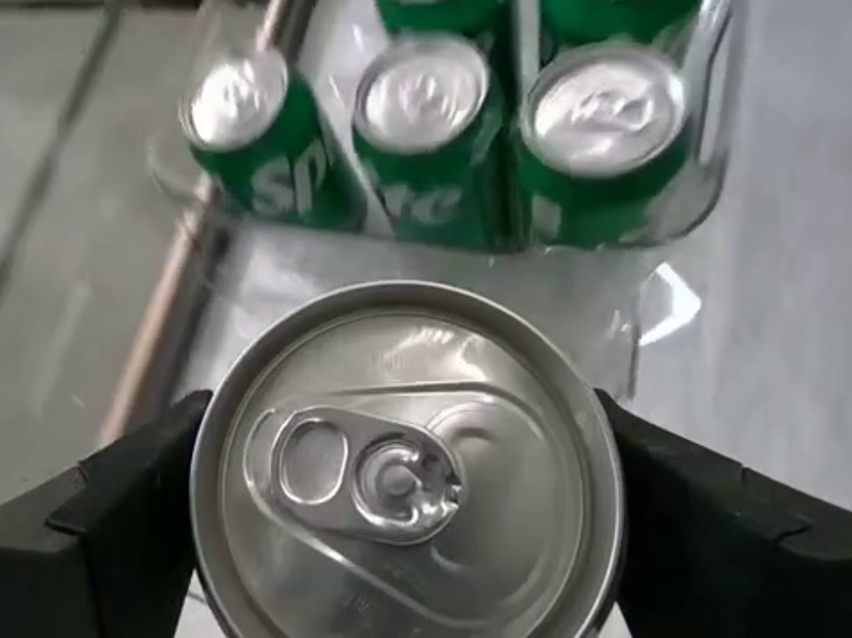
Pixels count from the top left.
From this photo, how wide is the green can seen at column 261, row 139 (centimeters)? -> 5.8cm.
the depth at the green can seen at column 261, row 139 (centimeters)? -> 25.9cm.
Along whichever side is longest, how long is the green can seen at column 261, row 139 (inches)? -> 3.3in.
